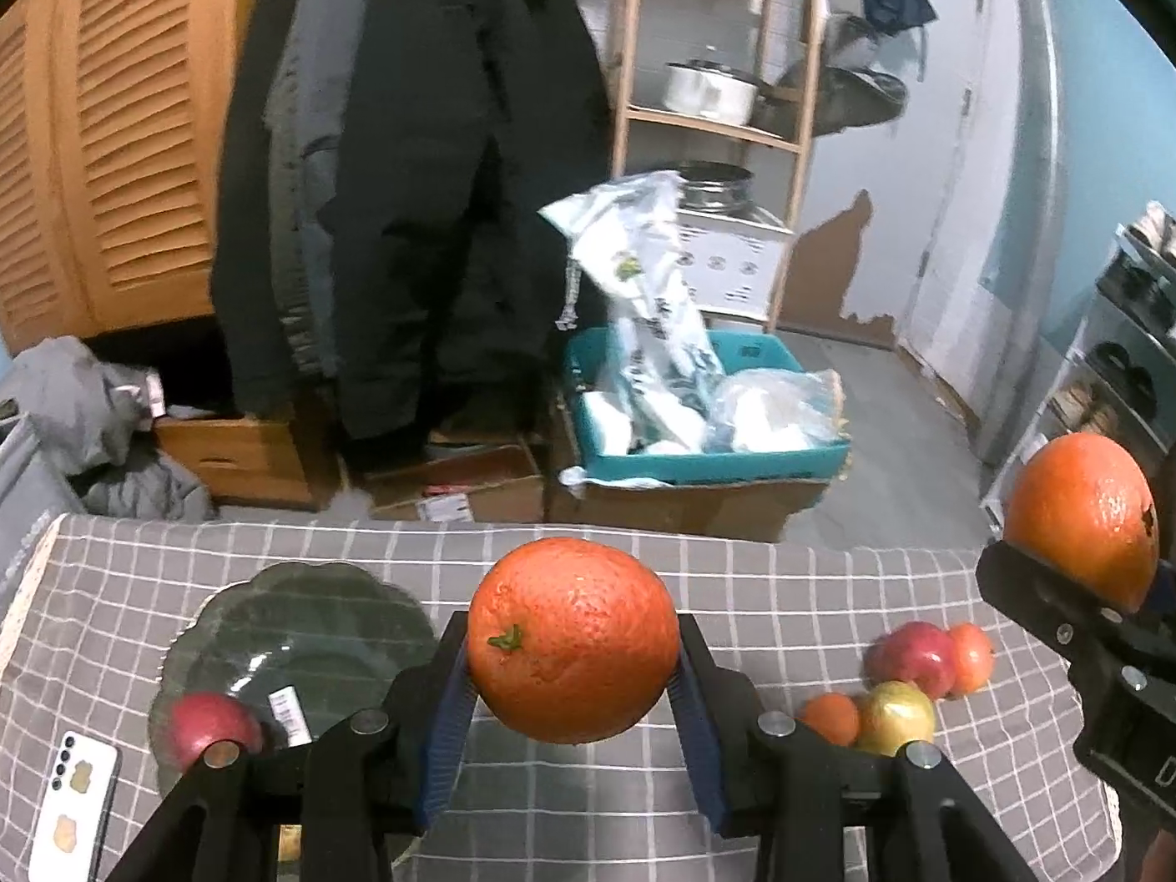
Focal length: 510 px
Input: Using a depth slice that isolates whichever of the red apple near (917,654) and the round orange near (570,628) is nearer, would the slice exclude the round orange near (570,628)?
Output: No.
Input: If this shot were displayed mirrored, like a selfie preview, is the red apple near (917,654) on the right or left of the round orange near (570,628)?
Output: Left.
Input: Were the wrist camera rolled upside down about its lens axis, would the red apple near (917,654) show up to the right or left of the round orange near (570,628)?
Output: Left.
